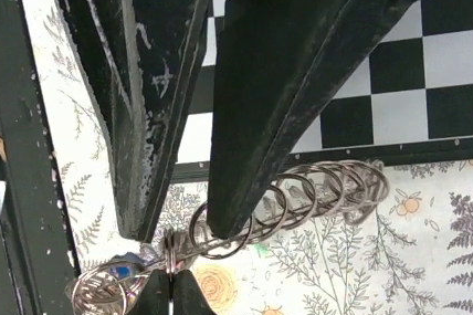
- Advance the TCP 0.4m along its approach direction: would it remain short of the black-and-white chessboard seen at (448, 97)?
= no
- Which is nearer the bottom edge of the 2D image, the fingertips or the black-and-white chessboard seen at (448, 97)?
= the fingertips
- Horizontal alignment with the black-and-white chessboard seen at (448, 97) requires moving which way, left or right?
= right
